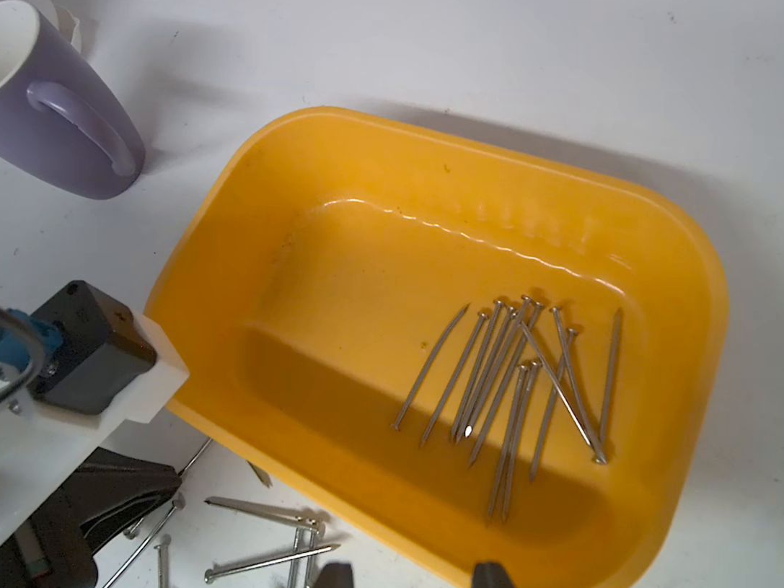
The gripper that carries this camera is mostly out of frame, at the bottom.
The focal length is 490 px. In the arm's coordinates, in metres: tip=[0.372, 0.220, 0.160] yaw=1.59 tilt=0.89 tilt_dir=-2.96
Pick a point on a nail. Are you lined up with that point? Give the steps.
Nail: at (467, 304)
Spot straight below the gripper: (458, 565)
Gap right in the picture ≈ 0.002 m
Gap up in the picture ≈ 0.119 m
Picture right, in the arm's axes = (cos(yaw), sin(yaw)) = (cos(1.59), sin(1.59)) = (-0.019, 1.000)
Picture up, in the arm's axes = (-sin(yaw), cos(yaw)) = (-1.000, -0.019)
Move = gap right × picture right + gap up × picture up = 0.002 × (-0.019, 1.000) + 0.119 × (-1.000, -0.019) = (-0.119, 0.000) m
New position = tip + move = (0.372, 0.220) + (-0.119, 0.000) = (0.253, 0.220) m
Distance to move = √((-0.119)² + 0.000²) = 0.119 m
Lined up (within 0.02 m)? 0.119 ≥ 0.02, so no
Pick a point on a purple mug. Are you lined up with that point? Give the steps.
Purple mug: at (10, 84)
Spot straight below the gripper: (458, 565)
Gap right in the picture ≈ -0.236 m
Gap up in the picture ≈ 0.220 m
Picture right, in the arm's axes = (cos(yaw), sin(yaw)) = (cos(1.59), sin(1.59)) = (-0.019, 1.000)
Picture up, in the arm's axes = (-sin(yaw), cos(yaw)) = (-1.000, -0.019)
Move = gap right × picture right + gap up × picture up = -0.236 × (-0.019, 1.000) + 0.220 × (-1.000, -0.019) = (-0.216, -0.240) m
New position = tip + move = (0.372, 0.220) + (-0.216, -0.240) = (0.156, -0.020) m
Distance to move = √((-0.216)² + (-0.240)²) = 0.323 m
Lined up (within 0.02 m)? 0.323 ≥ 0.02, so no
